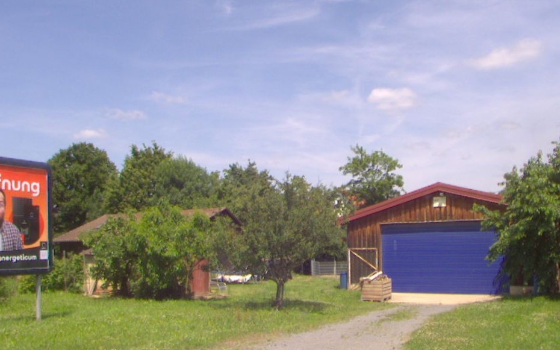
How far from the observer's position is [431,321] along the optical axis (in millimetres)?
17156

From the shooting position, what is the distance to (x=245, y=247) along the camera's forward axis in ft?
57.0

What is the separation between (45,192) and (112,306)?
14.9 feet

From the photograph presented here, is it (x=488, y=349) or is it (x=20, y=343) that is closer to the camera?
(x=488, y=349)

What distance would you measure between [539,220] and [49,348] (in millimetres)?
16813

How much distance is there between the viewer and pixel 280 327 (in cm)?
1563

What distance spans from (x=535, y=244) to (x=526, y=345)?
35.5 feet

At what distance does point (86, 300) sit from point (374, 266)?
13835 millimetres

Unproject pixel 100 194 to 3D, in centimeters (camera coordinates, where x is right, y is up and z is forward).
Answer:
(-1763, -192, 5840)

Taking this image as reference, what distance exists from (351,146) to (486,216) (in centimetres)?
3706

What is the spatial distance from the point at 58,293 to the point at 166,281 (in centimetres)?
594

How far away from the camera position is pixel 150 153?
56.4m

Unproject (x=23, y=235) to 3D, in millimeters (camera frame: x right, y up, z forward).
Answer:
(-6592, -1516, 15210)

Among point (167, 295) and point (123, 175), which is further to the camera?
point (123, 175)

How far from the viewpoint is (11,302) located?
20.5 metres

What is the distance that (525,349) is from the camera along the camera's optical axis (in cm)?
1056

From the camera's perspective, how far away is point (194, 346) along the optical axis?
12472 millimetres

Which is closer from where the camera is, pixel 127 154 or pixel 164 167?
pixel 164 167

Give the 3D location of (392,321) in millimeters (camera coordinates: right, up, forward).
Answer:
(3335, -4177, 17106)

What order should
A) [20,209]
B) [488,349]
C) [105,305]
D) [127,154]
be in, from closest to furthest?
[488,349] < [20,209] < [105,305] < [127,154]

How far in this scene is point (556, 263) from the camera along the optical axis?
68.5 ft

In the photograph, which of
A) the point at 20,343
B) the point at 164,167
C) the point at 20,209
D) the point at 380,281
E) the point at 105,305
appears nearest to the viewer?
the point at 20,343

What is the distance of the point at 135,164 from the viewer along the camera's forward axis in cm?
5561
